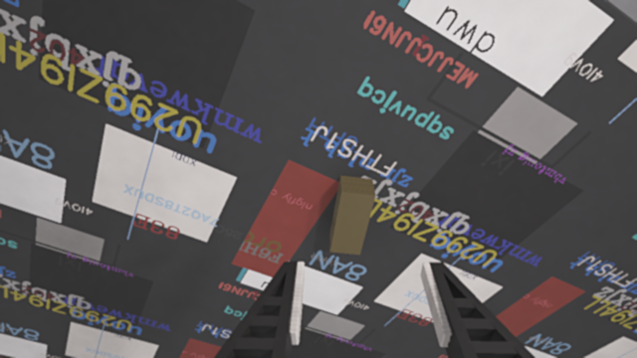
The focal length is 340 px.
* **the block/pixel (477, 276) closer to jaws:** the block
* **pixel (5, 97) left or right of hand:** left
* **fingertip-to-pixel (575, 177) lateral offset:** 24.4 centimeters right
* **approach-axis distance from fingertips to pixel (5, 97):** 20.9 centimeters
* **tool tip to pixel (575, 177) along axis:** 22.2 centimeters
